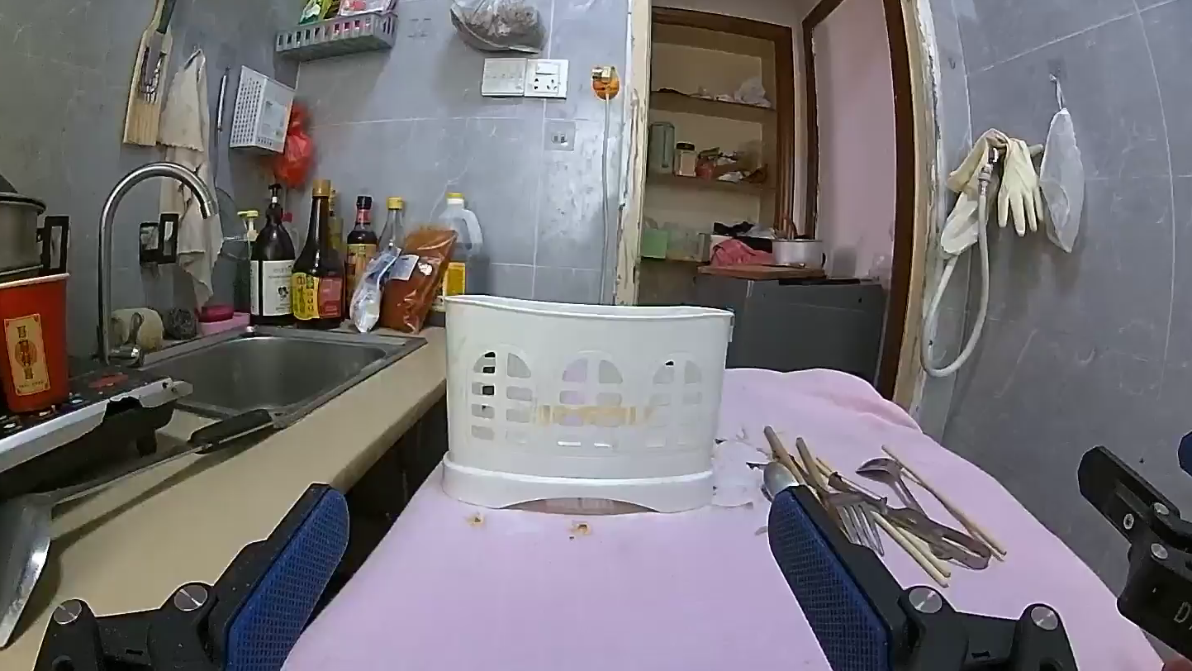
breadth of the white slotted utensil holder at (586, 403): 0.12m
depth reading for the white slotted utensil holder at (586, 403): 0.30m
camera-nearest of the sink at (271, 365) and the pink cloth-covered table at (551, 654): the pink cloth-covered table
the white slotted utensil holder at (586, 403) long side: 0.18m
